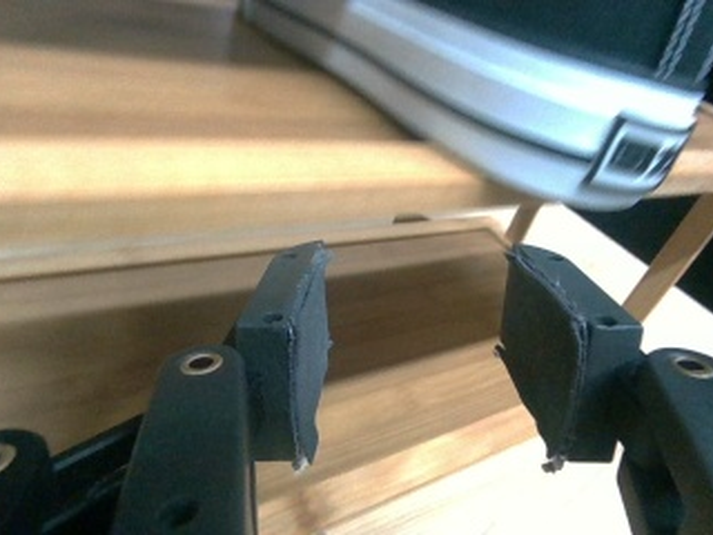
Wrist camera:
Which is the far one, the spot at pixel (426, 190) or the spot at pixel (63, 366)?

The spot at pixel (63, 366) is deeper.

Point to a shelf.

(194, 112)

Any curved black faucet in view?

no

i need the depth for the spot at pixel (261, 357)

Depth: 3.0 inches.

